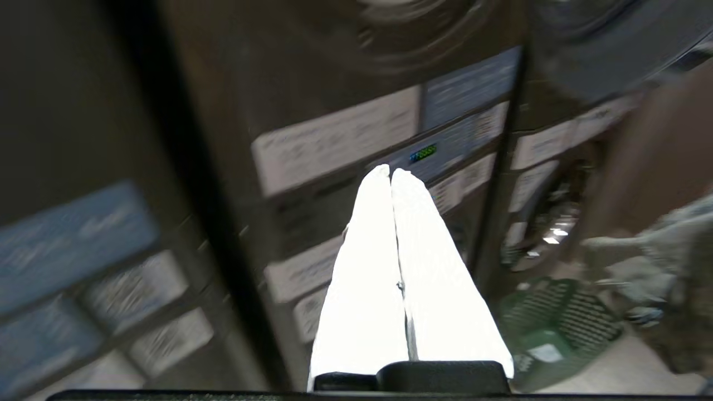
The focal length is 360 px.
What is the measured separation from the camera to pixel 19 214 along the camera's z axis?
0.349 meters

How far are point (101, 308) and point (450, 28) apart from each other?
0.651 meters

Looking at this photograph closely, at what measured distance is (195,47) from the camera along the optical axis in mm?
379

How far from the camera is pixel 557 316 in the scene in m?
1.489

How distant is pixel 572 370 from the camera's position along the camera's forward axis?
51.90 inches

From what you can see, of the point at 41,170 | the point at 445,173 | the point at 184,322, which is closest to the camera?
the point at 41,170

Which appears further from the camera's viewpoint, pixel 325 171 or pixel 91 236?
pixel 325 171

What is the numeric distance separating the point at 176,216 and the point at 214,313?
7.96 inches

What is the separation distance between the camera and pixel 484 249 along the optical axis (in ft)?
3.842

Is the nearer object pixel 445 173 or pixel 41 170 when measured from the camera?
pixel 41 170

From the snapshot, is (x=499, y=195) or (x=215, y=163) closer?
(x=215, y=163)

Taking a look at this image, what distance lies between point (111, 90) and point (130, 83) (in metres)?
0.019

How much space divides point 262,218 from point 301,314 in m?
0.270

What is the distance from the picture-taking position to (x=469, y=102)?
735mm

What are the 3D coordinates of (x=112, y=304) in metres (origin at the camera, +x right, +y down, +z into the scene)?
(-0.310, 0.126, 0.457)

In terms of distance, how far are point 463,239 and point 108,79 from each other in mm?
914

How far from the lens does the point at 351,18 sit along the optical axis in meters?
0.479

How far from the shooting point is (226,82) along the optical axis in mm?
413

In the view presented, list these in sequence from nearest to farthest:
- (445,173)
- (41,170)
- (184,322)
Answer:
(41,170)
(184,322)
(445,173)

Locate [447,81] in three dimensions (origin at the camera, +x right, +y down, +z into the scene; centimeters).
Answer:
(16.3, -22.2, 65.3)

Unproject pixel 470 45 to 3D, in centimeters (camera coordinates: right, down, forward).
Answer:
(20.4, -28.5, 65.0)

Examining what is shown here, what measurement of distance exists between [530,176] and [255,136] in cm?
88.6

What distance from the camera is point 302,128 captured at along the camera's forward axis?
500 millimetres
